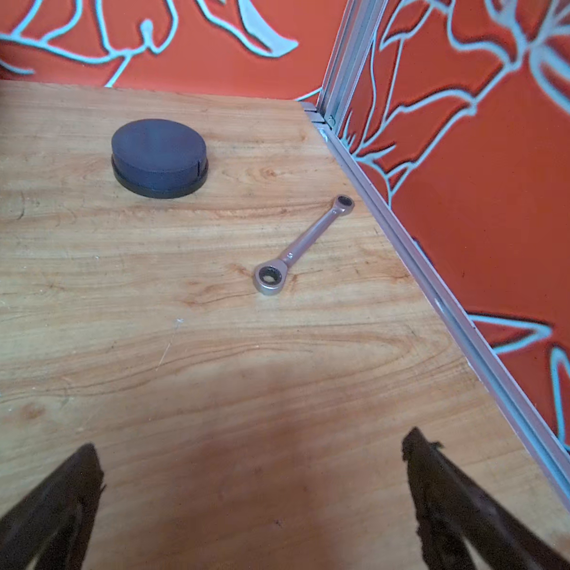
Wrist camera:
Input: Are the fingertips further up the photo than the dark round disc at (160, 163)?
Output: no
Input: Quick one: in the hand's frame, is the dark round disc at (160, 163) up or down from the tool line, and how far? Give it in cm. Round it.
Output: up: 5
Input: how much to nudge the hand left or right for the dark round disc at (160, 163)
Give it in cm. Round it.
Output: left: 8
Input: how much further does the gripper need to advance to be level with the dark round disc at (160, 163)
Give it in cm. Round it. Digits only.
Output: 21
